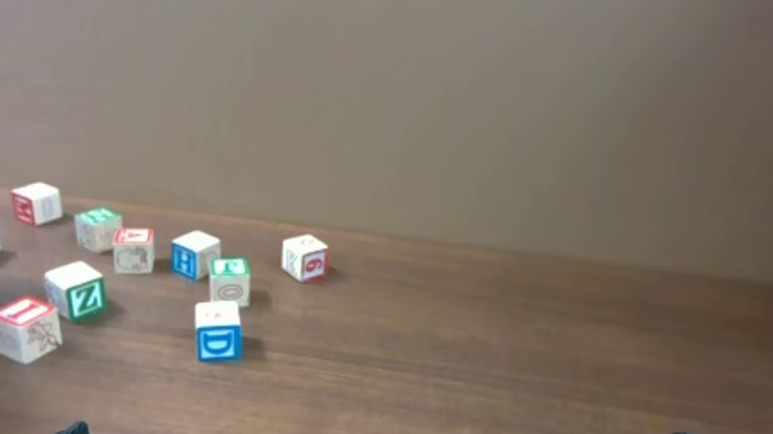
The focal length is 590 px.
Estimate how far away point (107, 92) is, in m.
0.58
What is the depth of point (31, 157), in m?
0.62
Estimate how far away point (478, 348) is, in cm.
45.0
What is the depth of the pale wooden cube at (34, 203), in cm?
52.7
